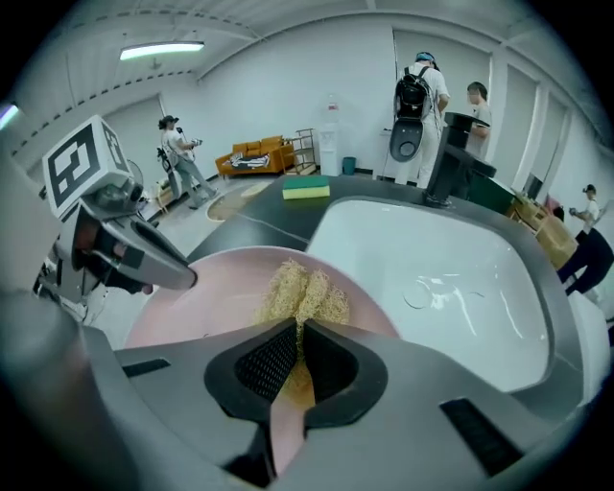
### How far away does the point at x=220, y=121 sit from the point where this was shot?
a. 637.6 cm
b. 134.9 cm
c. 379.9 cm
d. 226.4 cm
d.

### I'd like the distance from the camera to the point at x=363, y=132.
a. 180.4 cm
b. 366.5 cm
a.

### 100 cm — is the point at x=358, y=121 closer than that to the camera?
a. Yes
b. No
b.

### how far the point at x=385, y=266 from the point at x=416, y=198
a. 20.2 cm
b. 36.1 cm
a.

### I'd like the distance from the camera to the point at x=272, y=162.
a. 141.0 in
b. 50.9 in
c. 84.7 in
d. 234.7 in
c.

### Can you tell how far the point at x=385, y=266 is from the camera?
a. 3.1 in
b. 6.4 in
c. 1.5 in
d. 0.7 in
b.

